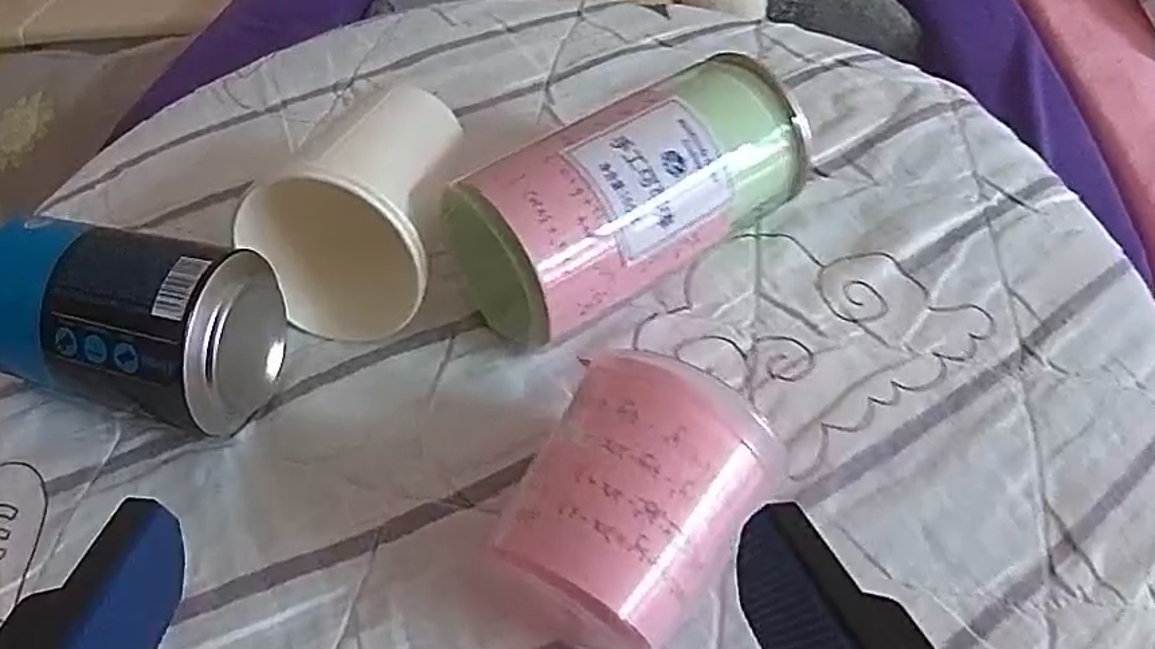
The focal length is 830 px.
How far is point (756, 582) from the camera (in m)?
0.10
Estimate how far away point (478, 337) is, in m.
0.31
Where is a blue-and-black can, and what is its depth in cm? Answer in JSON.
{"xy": [122, 323], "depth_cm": 25.9}
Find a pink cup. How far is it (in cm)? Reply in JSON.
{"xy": [634, 497], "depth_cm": 19.9}
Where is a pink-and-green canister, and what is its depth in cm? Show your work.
Position in the image: (634, 195)
Edges: (590, 118), (668, 274)
Size in pixels = sqrt((668 - 590)^2 + (274 - 118)^2) = 174 px
Physical size ≈ 6.1 cm
Depth = focal length * physical size / size in pixels = 830 * 6.1 / 174 = 29.1 cm
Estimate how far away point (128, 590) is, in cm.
9.4
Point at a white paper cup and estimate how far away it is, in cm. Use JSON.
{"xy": [359, 214], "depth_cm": 28.3}
